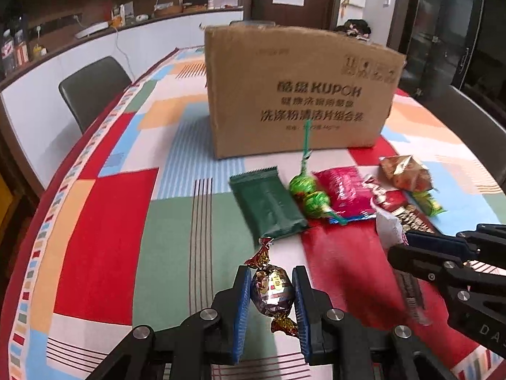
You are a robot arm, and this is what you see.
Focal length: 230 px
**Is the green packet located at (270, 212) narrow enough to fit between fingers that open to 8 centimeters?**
Yep.

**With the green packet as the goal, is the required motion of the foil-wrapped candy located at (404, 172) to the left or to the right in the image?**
Left.

